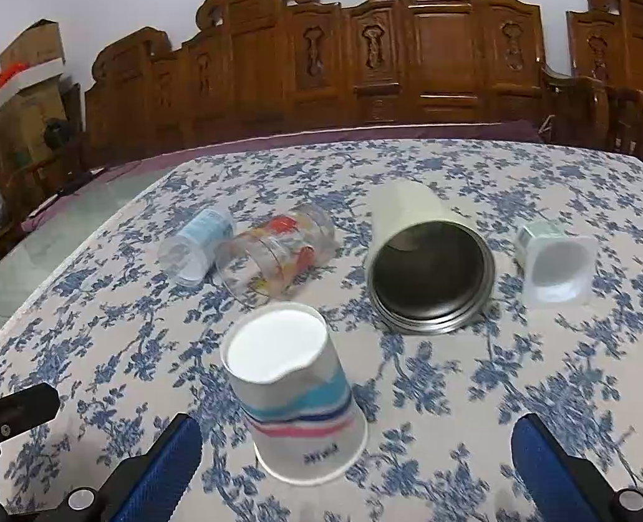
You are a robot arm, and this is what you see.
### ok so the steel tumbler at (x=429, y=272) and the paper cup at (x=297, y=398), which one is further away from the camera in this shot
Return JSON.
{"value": "steel tumbler"}

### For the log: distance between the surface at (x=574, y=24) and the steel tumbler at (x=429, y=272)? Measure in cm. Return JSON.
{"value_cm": 134.5}

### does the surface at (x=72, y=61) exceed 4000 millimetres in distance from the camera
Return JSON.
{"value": false}

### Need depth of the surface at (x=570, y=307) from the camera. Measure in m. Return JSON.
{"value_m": 0.268}

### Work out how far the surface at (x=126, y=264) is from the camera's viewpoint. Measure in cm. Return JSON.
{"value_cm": 46.9}

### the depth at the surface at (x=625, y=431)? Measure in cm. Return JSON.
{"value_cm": 16.6}

